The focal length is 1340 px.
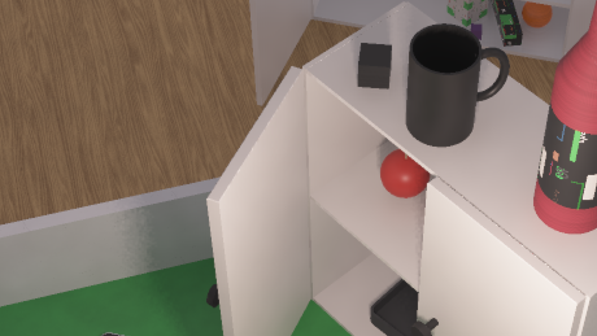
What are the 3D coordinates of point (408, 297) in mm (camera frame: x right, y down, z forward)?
(147, 174, 1799)

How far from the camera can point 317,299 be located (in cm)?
180.6

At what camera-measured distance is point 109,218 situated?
1.74 meters

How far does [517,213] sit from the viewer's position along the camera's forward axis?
1.34 meters

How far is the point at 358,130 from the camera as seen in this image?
162.7cm

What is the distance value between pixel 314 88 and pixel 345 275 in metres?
0.40

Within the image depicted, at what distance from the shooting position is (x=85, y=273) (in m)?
1.81

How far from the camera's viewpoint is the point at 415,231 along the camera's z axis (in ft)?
5.25

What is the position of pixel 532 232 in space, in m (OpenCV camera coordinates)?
(0.232, 0.064, 1.319)

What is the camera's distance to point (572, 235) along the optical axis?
131.6 cm

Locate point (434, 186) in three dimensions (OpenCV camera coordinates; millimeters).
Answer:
(138, 18, 1361)

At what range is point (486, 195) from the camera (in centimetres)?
135.2

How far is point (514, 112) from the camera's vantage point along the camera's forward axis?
4.670ft
